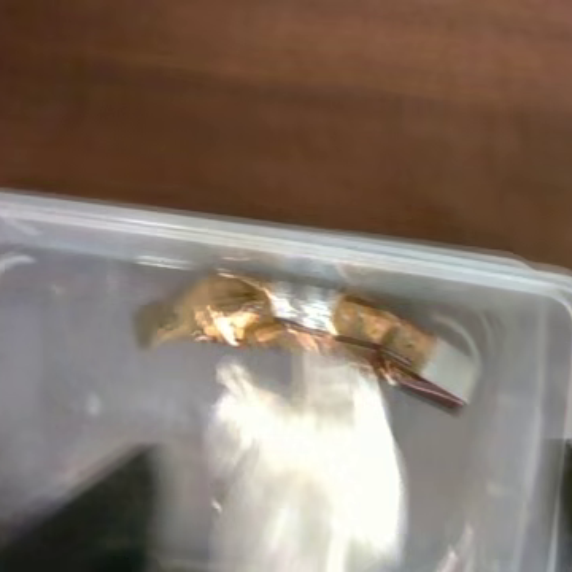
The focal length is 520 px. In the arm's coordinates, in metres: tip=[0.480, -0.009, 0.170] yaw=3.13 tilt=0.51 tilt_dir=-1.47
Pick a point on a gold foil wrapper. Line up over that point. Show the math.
Gold foil wrapper: at (282, 318)
Going straight down, the gripper lands at: (377, 373)
Gap right in the picture ≈ -0.045 m
Gap up in the picture ≈ 0.025 m
Picture right, in the arm's axes = (cos(yaw), sin(yaw)) = (cos(3.13), sin(3.13)) = (-1.000, 0.012)
Picture up, in the arm's axes = (-sin(yaw), cos(yaw)) = (-0.012, -1.000)
Move = gap right * picture right + gap up * picture up = -0.045 * (-1.000, 0.012) + 0.025 * (-0.012, -1.000) = (0.045, -0.026) m
Goal = tip + move = (0.480, -0.009) + (0.045, -0.026) = (0.525, -0.035) m
Length of the move = sqrt(0.045^2 + (-0.026)^2) = 0.052 m
Lined up before the move (within 0.02 m)? 0.052 >= 0.02, so no
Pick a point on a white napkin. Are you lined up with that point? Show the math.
White napkin: at (305, 453)
Going straight down, the gripper lands at: (377, 373)
Gap right in the picture ≈ -0.036 m
Gap up in the picture ≈ -0.043 m
Picture right, in the arm's axes = (cos(yaw), sin(yaw)) = (cos(3.13), sin(3.13)) = (-1.000, 0.012)
Picture up, in the arm's axes = (-sin(yaw), cos(yaw)) = (-0.012, -1.000)
Move = gap right * picture right + gap up * picture up = -0.036 * (-1.000, 0.012) + (-0.043) * (-0.012, -1.000) = (0.037, 0.043) m
Goal = tip + move = (0.480, -0.009) + (0.037, 0.043) = (0.517, 0.034) m
Length of the move = sqrt(0.037^2 + 0.043^2) = 0.057 m
Lined up (within 0.02 m)? 0.057 >= 0.02, so no
